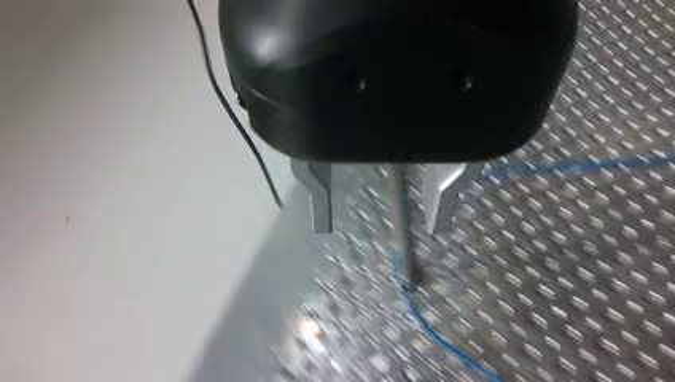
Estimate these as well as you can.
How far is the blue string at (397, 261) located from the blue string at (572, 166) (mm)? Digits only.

145

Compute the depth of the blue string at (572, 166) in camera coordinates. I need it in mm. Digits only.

350

